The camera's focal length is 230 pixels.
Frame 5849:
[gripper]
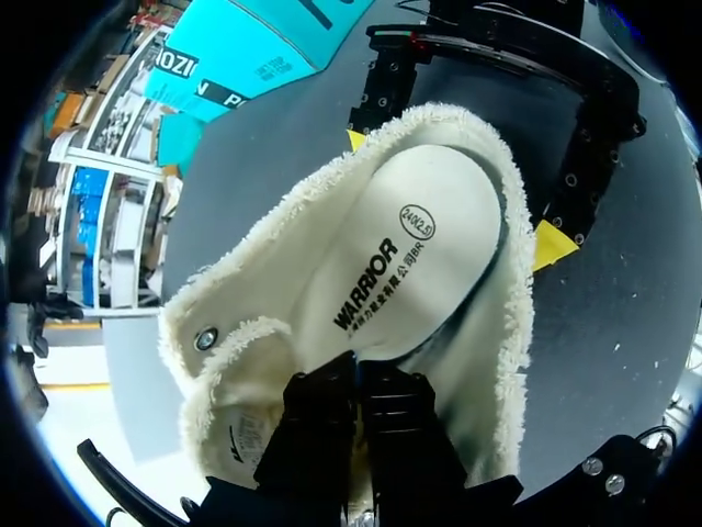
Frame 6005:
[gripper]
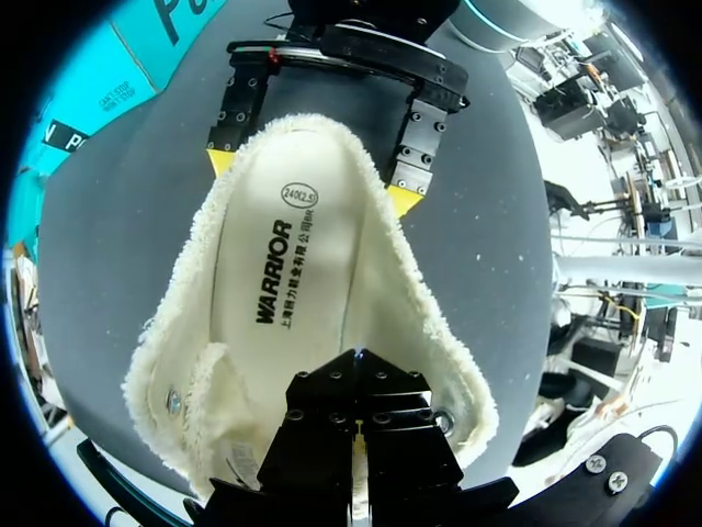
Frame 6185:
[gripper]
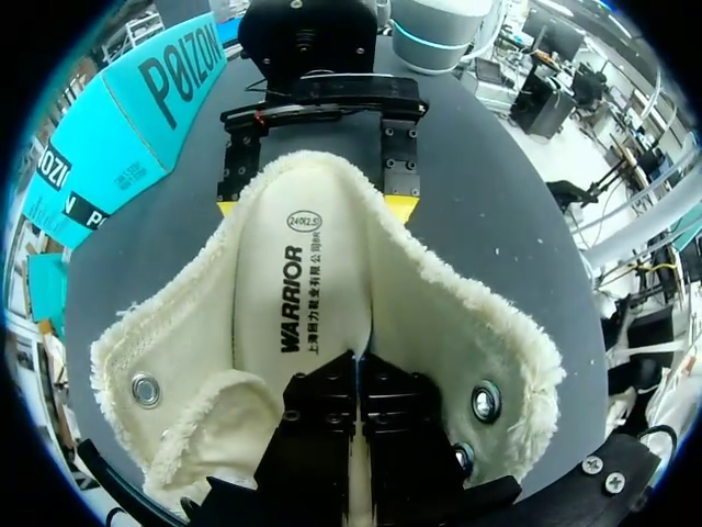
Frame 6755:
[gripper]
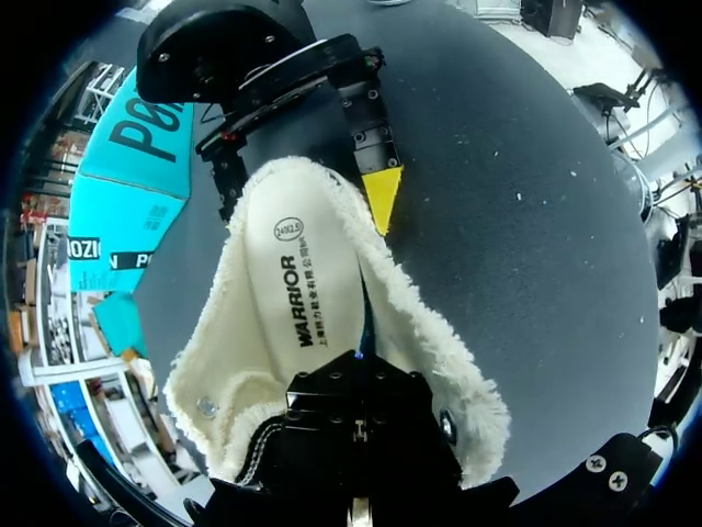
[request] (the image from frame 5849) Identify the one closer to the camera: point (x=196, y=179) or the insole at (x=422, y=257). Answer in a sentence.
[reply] Of point (x=196, y=179) and the insole at (x=422, y=257), the one in front from the camera's view is the insole at (x=422, y=257).
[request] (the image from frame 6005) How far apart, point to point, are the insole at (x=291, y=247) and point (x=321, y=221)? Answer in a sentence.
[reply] Point (x=321, y=221) lies at a distance from the insole at (x=291, y=247) of about 0.019 metres.
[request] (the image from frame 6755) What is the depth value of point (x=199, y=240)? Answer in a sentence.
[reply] The estimated depth of point (x=199, y=240) from the camera is 0.200 metres.
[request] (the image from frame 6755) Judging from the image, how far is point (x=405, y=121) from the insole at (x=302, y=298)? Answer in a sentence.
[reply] Going straight from point (x=405, y=121) to the insole at (x=302, y=298) covers 0.128 metres.
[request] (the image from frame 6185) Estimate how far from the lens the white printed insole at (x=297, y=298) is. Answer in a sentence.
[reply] The camera is separated from the white printed insole at (x=297, y=298) by 0.105 metres.
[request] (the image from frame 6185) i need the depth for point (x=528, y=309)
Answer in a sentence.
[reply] The distance from the camera to point (x=528, y=309) is 0.134 metres.
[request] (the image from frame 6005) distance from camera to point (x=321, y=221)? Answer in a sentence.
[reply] Looking through the camera, point (x=321, y=221) is about 0.104 metres away.
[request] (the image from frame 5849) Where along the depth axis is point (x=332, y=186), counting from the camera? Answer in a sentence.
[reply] From the lens, point (x=332, y=186) is about 0.092 metres away.
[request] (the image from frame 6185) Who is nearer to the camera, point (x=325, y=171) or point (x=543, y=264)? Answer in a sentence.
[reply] Of point (x=325, y=171) and point (x=543, y=264), the lower depth value goes to point (x=325, y=171).
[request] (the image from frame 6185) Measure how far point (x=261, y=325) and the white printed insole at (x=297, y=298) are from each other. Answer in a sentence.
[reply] distance from point (x=261, y=325) to the white printed insole at (x=297, y=298) is roughly 0.022 metres
